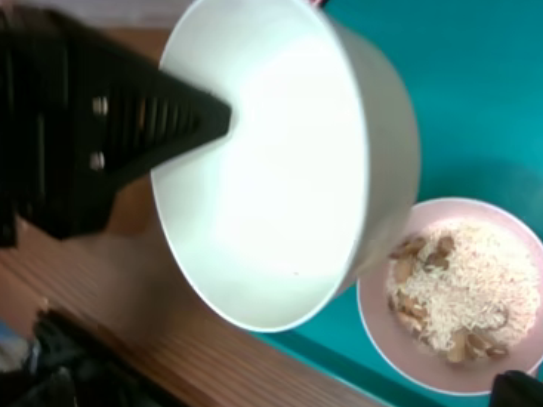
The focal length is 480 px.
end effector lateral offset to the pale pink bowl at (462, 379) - 11.2 cm right
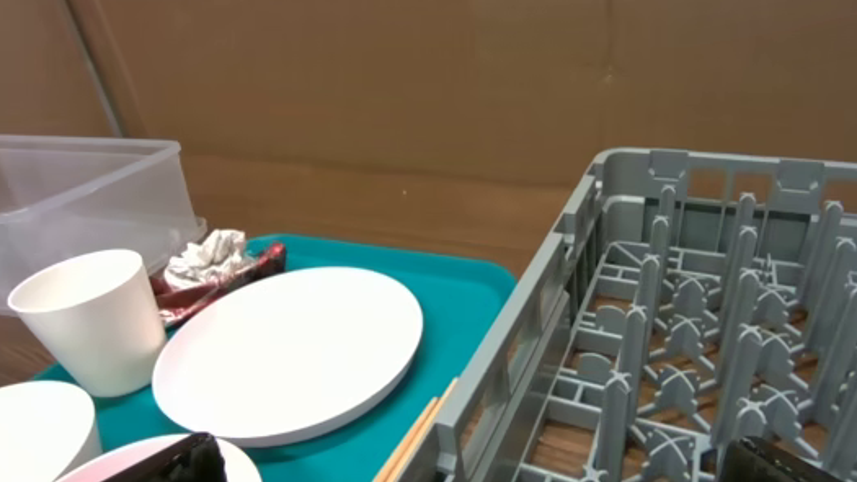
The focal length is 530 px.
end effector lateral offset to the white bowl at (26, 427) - 26.7 cm left
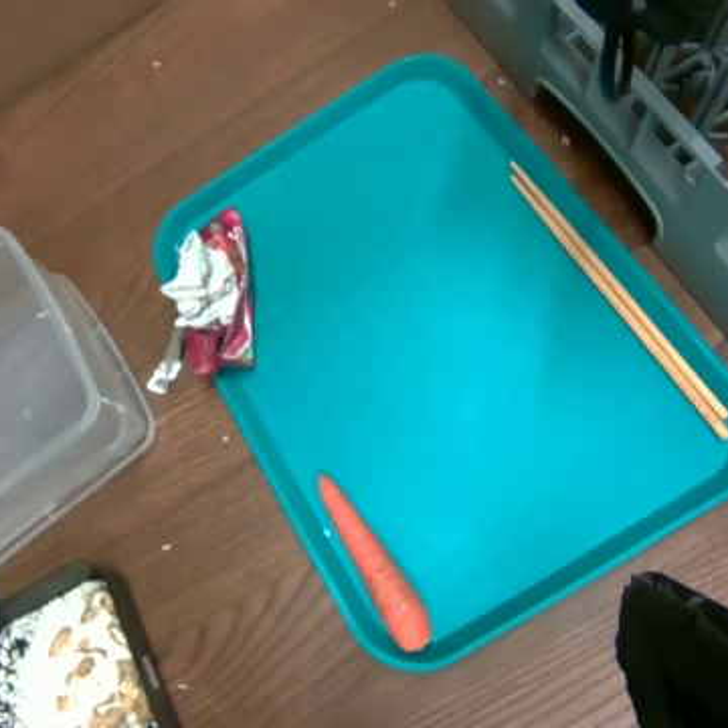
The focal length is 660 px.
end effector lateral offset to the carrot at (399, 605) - 5.8 cm right
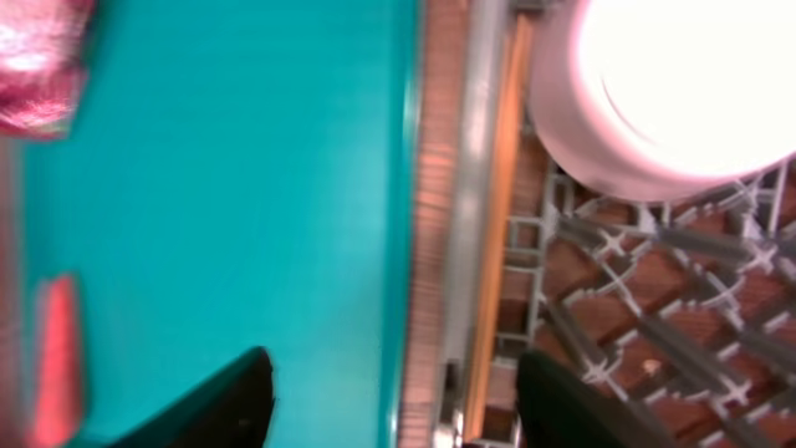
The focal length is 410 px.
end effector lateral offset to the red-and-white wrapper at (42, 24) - 23.5 cm left
